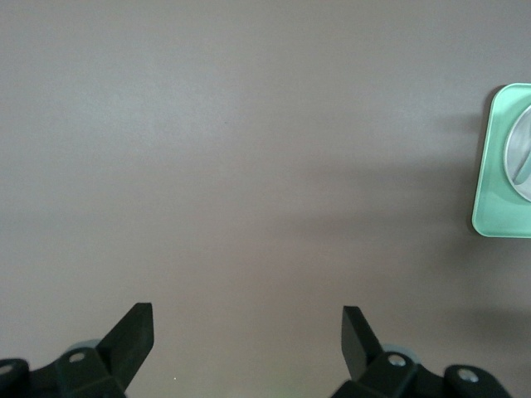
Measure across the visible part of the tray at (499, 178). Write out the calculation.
True size ≈ 25.9 cm
Opposite edges: (501, 89), (501, 236)
Size in pixels = 236 - 89 = 147 px
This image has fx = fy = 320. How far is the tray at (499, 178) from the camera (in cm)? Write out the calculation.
Depth = focal length * true size / size in pixels = 320 * 25.9 / 147 = 56.4 cm
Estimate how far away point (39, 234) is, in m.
0.573
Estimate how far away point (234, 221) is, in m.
0.574
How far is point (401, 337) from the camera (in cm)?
62.3
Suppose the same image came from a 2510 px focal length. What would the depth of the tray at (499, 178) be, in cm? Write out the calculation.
Depth = focal length * true size / size in pixels = 2510 * 25.9 / 147 = 442.2 cm
